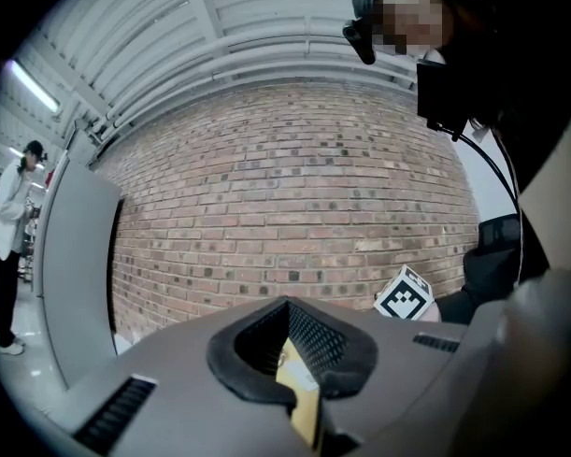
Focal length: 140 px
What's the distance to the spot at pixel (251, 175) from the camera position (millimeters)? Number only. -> 669
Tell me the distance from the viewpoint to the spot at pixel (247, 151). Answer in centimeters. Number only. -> 70.9
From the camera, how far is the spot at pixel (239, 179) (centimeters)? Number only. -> 66.9
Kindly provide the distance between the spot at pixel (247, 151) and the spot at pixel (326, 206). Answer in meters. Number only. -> 0.517
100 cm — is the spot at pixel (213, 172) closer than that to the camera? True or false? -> true
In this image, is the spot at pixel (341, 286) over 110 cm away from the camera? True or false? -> false
